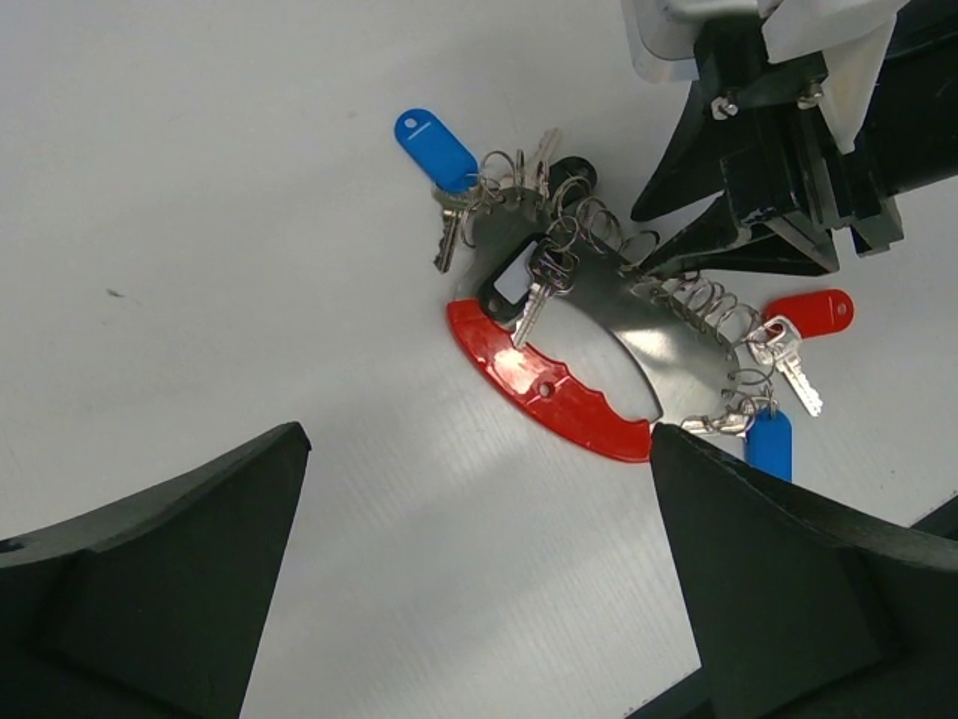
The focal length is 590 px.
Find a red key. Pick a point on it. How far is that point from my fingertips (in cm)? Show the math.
Where the fingertips would meet: at (460, 443), depth ≈ 14.9 cm
Red key: at (824, 313), depth ≈ 28.3 cm
Ahead = object depth − fingertip depth = 28.3 − 14.9 = 13.4 cm
Right of the fingertips ≈ 17.7 cm
Down from the fingertips ≈ -4.8 cm
Total distance = √(ahead² + right² + down²) = √(13.4² + 17.7² + (-4.8)²) = 22.7 cm
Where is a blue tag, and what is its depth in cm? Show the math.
Pixel: (443, 158)
Edges: (403, 115), (469, 186)
Size in the image = √((469 − 403)² + (186 − 115)²) = 97 px
Physical size ≈ 4.8 cm
Depth = focal length × physical size ÷ size in the image = 590 × 4.8 ÷ 97 = 29.2 cm
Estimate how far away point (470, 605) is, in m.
0.259
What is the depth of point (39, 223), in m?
0.264
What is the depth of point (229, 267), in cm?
26.8
